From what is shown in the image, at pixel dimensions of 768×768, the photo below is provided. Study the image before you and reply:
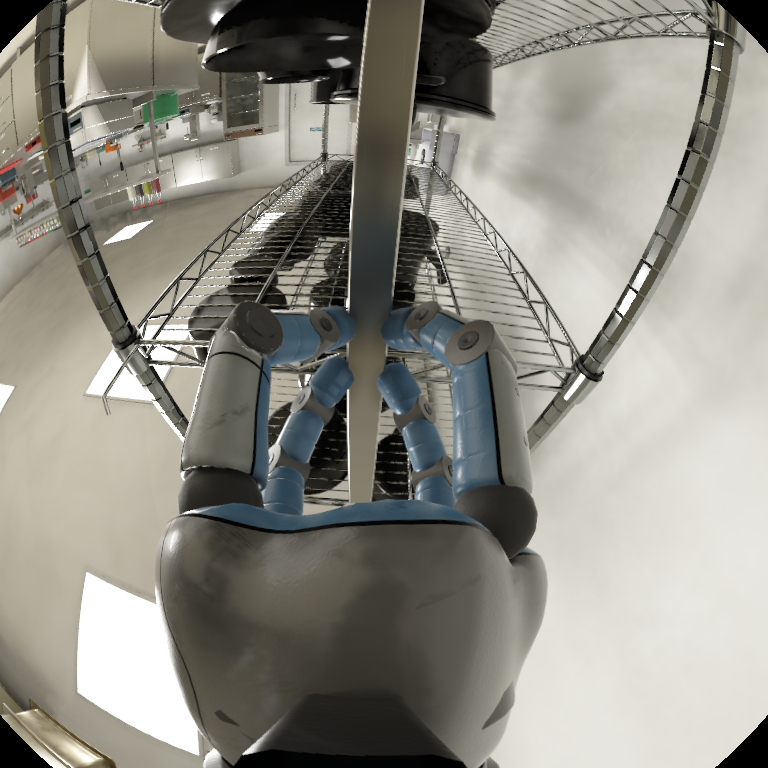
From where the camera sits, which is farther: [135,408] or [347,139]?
[347,139]

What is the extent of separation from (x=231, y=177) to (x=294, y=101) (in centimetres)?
157.6

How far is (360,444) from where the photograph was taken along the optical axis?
160 mm

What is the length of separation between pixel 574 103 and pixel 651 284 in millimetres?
491

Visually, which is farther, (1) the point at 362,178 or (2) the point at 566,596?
(2) the point at 566,596

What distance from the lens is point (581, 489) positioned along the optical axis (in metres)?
0.391

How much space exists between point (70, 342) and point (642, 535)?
3085 millimetres

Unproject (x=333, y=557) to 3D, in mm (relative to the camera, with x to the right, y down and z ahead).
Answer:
(-6, 19, 29)

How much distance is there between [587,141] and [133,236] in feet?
15.391

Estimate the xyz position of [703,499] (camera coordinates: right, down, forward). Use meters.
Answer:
(0.329, 0.119, 0.173)

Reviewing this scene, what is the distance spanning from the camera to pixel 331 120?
321.0 centimetres

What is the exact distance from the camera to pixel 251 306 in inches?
2.69

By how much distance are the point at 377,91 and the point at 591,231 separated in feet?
1.594

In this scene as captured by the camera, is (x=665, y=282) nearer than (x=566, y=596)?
Yes

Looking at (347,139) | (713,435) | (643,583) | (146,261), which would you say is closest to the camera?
(713,435)

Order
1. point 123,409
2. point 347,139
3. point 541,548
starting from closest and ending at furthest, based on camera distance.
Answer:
point 541,548
point 123,409
point 347,139

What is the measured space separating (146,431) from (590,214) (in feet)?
5.785

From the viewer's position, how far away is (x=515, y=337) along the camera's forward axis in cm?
32.1

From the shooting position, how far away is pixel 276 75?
298 mm

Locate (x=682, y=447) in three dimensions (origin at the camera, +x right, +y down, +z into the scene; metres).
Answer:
(0.328, 0.070, 0.216)

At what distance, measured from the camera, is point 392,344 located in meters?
0.113

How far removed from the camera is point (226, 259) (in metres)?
2.244

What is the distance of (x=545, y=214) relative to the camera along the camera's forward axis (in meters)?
0.497
